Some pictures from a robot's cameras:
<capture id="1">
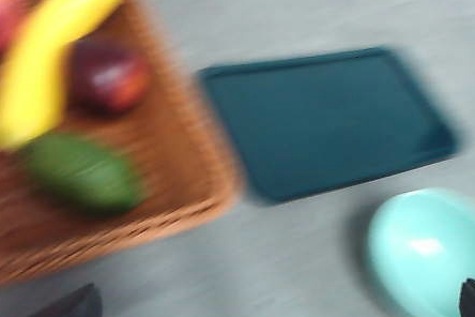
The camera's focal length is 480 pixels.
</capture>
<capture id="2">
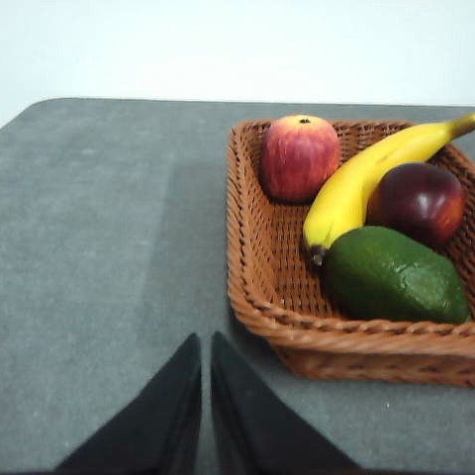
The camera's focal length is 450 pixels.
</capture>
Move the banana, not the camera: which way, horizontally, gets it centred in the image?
Left.
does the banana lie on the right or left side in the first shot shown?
Left.
